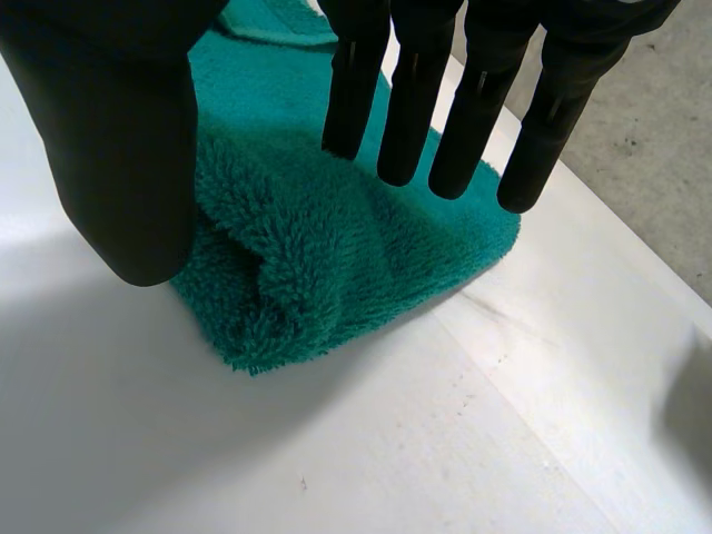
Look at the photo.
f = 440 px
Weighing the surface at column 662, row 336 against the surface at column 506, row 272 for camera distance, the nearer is the surface at column 506, row 272.
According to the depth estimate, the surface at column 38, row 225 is 11.5cm from the camera.
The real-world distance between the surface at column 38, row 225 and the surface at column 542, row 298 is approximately 25.3cm.
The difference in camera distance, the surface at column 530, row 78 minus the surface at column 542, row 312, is 38.1cm.
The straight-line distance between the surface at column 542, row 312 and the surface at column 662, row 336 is 18.0cm.
